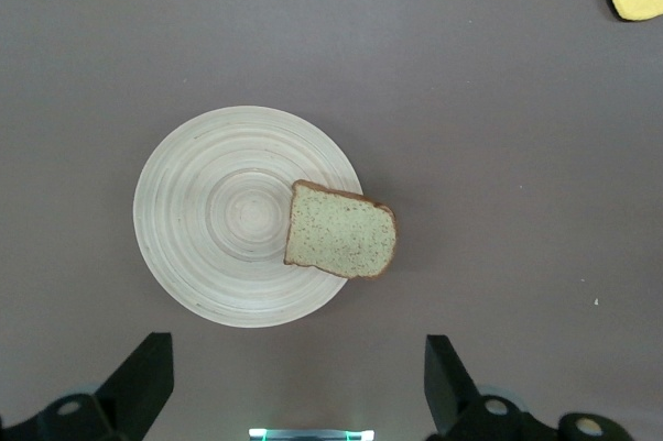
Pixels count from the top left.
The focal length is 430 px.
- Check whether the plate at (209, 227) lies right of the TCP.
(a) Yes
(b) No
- (b) No
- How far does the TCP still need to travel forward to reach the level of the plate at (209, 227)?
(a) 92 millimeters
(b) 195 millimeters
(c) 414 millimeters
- (c) 414 millimeters
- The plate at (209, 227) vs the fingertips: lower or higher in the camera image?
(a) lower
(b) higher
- (b) higher
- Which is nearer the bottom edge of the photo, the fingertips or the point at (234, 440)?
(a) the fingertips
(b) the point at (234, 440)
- (b) the point at (234, 440)
